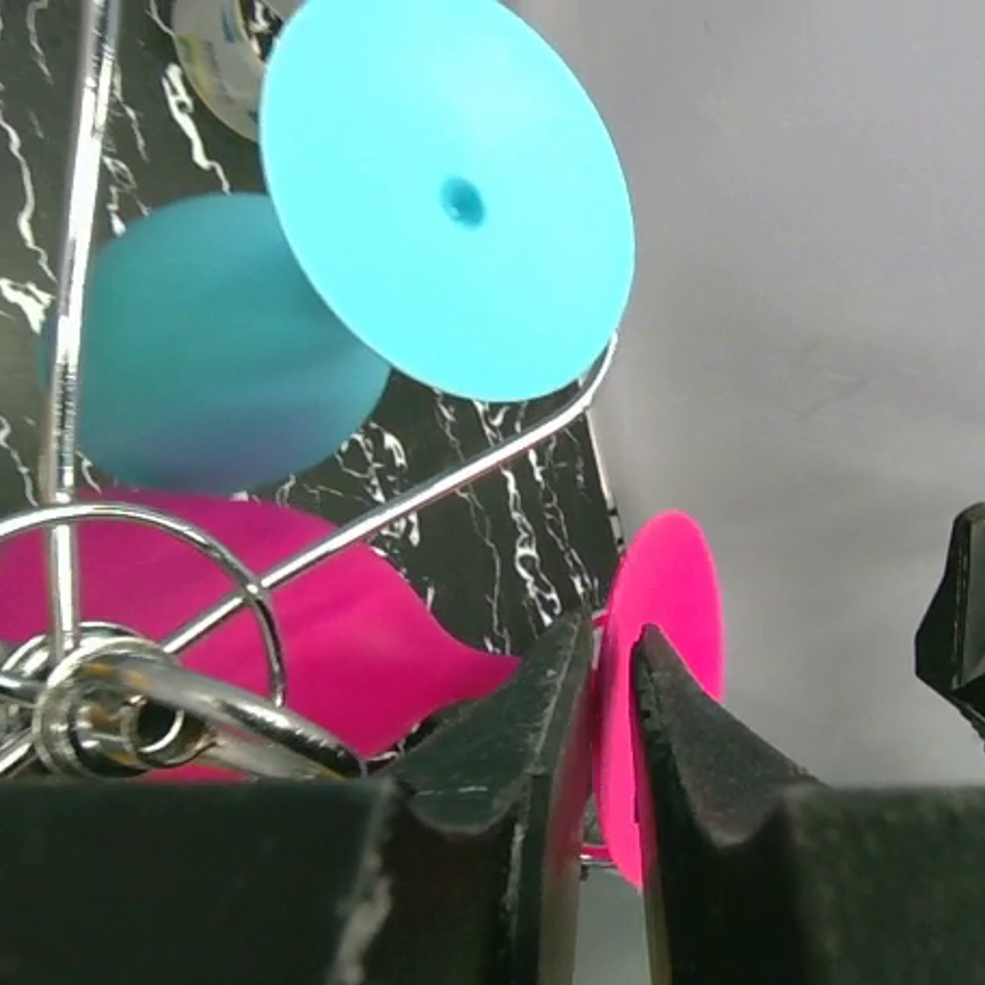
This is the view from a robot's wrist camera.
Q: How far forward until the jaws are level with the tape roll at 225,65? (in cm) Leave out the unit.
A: 38.1
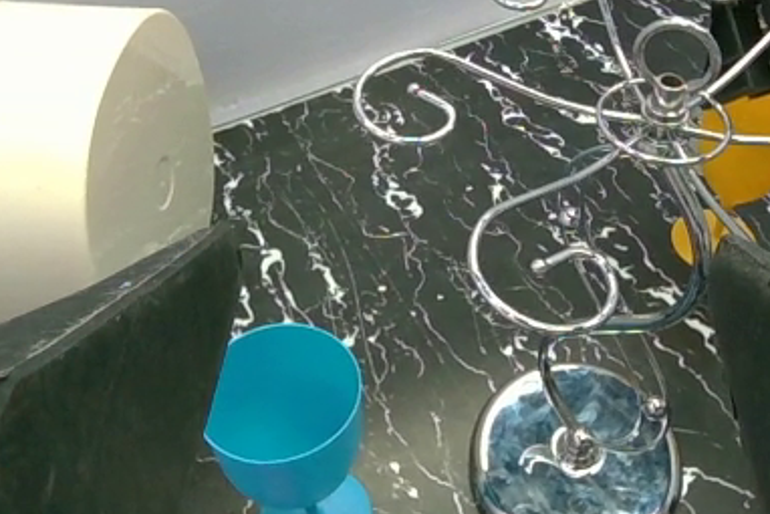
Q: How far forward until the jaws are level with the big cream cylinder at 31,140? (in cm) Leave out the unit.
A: 19.9
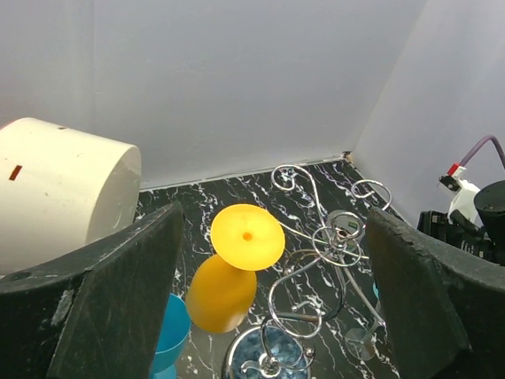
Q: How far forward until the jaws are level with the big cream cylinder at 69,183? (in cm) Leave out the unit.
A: 19.3
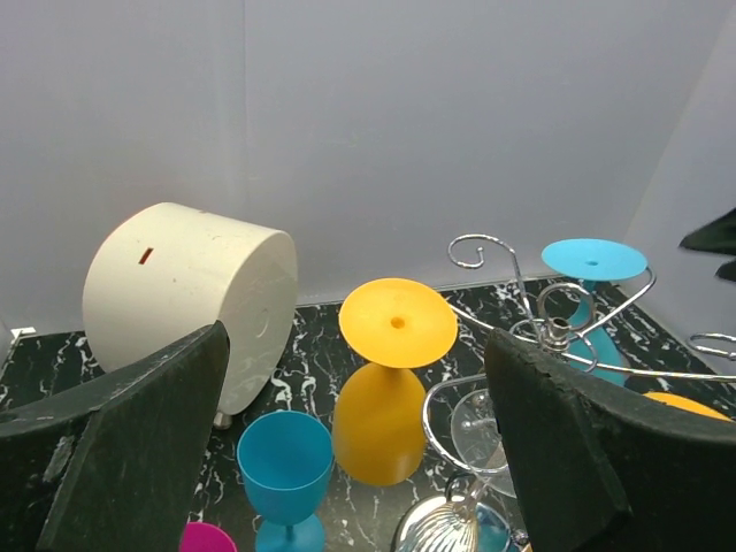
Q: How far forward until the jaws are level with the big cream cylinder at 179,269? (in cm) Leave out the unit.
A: 23.5
